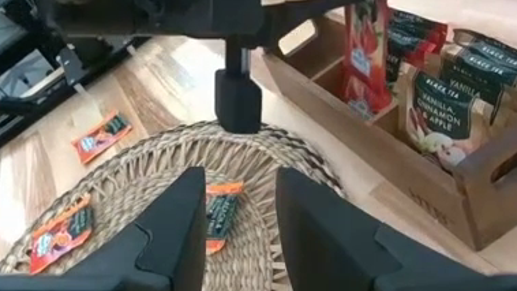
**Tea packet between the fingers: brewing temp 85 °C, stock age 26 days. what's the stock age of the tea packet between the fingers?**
26 days

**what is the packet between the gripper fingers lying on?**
a round woven mat

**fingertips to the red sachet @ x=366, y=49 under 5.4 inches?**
No.

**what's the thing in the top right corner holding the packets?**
It's a brown wooden box with compartments.

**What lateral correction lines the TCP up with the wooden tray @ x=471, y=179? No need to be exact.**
Right: 5 inches.

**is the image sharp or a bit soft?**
a bit soft and low-res

